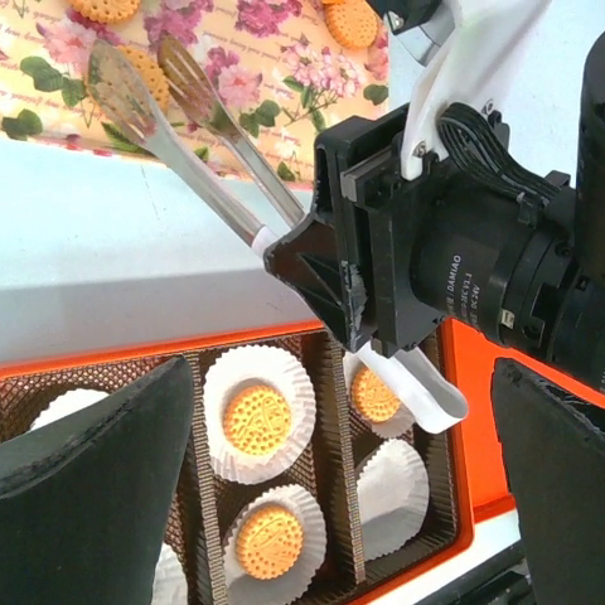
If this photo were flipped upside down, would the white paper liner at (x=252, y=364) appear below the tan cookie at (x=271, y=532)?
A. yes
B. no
A.
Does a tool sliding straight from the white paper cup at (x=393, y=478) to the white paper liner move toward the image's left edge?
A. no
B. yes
B.
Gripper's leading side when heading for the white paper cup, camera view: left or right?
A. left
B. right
B.
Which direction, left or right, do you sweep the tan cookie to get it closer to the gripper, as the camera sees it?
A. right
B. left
A.
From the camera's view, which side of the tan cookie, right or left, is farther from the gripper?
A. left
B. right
A.
